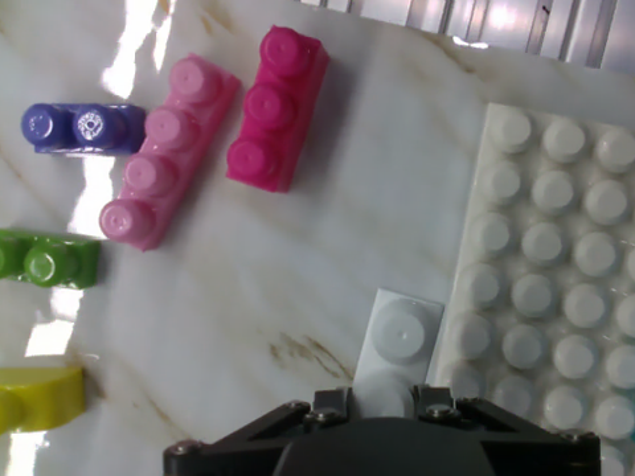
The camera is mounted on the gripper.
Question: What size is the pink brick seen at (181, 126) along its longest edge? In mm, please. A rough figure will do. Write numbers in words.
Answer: one hundred twenty millimetres

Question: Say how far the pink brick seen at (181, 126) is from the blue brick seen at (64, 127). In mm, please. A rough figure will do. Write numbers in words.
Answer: seventy-two millimetres

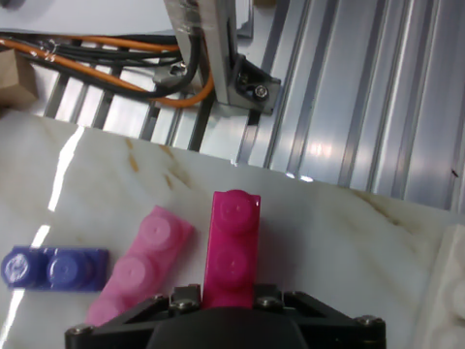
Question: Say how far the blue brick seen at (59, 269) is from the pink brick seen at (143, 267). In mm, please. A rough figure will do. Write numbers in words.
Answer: fifty-six millimetres

